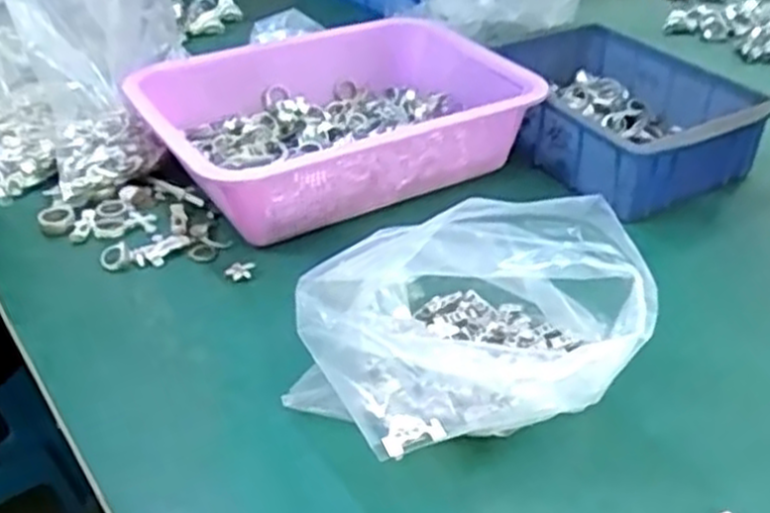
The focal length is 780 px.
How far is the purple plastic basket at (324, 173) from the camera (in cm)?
67.4
